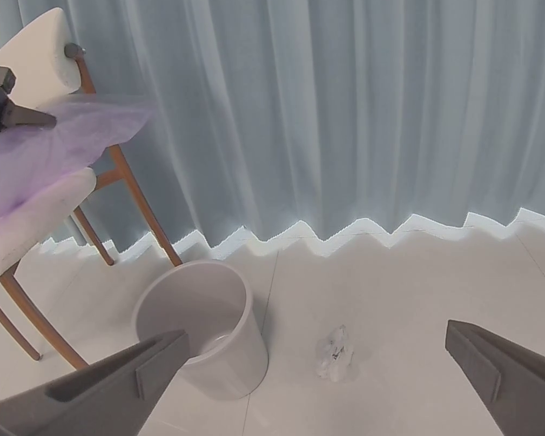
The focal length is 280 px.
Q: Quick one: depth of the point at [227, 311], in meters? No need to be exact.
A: 0.64 m
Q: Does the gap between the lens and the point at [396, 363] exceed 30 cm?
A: yep
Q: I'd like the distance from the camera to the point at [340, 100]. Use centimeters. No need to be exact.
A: 67 cm
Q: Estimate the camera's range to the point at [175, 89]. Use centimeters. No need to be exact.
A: 71 cm
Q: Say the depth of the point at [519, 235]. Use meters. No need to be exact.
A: 0.72 m
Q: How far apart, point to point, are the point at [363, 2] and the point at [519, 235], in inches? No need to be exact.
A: 35 in
